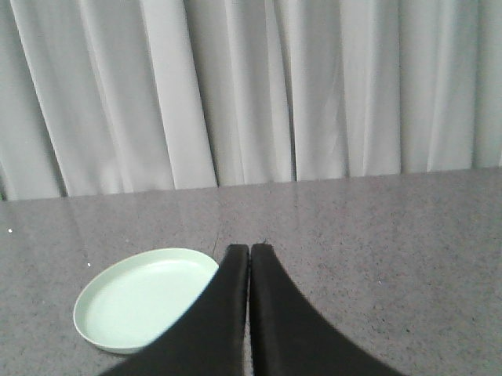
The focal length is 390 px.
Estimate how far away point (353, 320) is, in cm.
42.3
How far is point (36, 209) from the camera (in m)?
0.807
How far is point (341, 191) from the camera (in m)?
0.737
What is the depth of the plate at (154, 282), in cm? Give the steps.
Actual size: about 17.5 cm
Endpoints: (87, 339), (194, 250)
Apparent size = sqrt((194 - 87)^2 + (339 - 250)^2) = 139 px
Depth = focal length * actual size / apparent size = 390 * 17.5 / 139 = 49.1 cm
